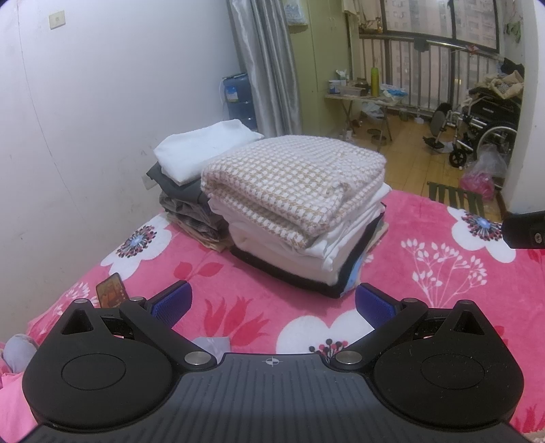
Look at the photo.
**The phone at (111, 291) is how far from the pink floral blanket at (238, 292)? Measure in centimetres. A rough figure will do.**
Around 30 cm, point to point.

**I'd like the distance from the camera to the phone at (111, 291). Measure in centimetres. A rough figure will do.**
It's roughly 48 cm from the lens.

**Pixel (137, 291) or pixel (356, 266), farther from camera?**
Pixel (137, 291), I'd say.

**Guess how far pixel (223, 150) is from the lens. Measure in centimetres. A rough figure will do.**
Its depth is about 53 cm.

**How far back from the lens is the pink floral blanket at (238, 292)? Measure in centimetres. A rough figure will do.**
Close to 46 cm.

**What's the z-distance of pixel (221, 308) from the camera? Measure in centimetres. A rough figure will do.**
43 cm.

**Quick one: depth of pixel (99, 124)? Measure in centimetres. A rough figure will do.**
I'd estimate 92 cm.

